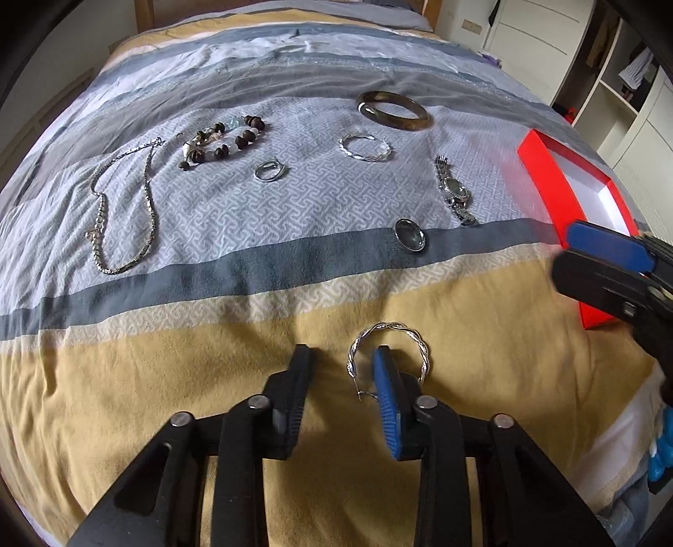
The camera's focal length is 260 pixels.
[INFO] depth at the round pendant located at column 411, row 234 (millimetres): 140
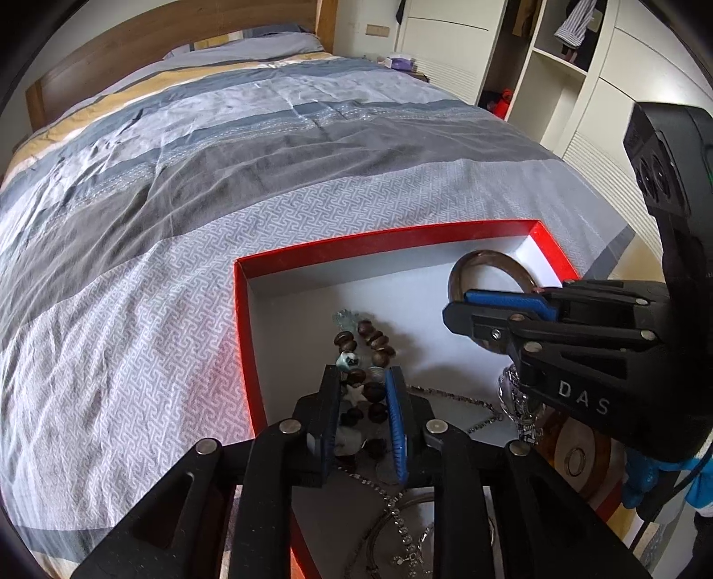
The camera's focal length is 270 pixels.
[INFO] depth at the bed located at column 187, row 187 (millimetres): 206
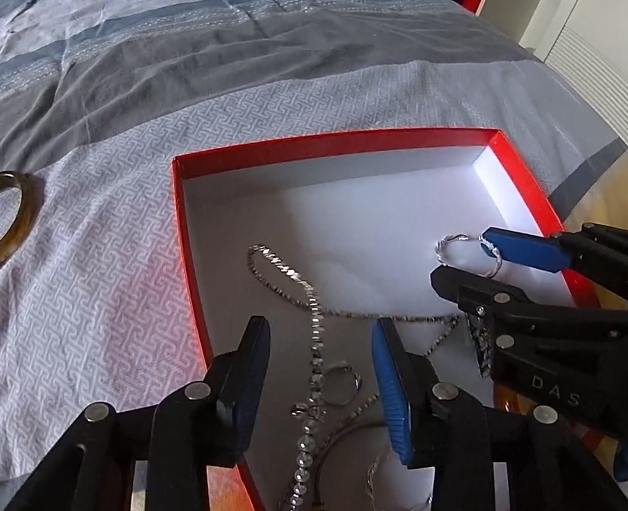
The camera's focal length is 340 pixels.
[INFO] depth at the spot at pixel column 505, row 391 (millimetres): 150
